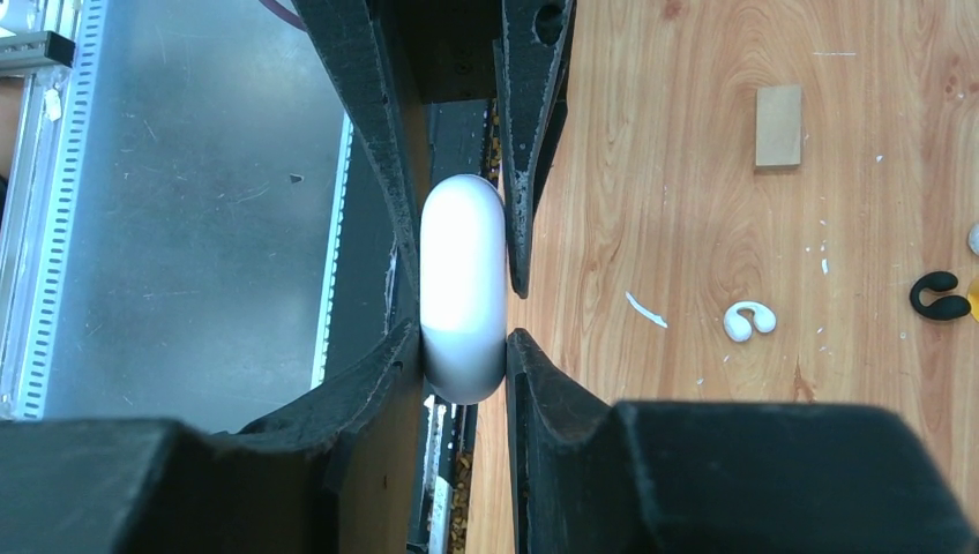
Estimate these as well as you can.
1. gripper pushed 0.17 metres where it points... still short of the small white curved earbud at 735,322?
nope
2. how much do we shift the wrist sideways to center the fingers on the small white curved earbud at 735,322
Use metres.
right by 0.16 metres
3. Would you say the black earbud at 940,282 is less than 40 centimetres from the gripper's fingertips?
yep
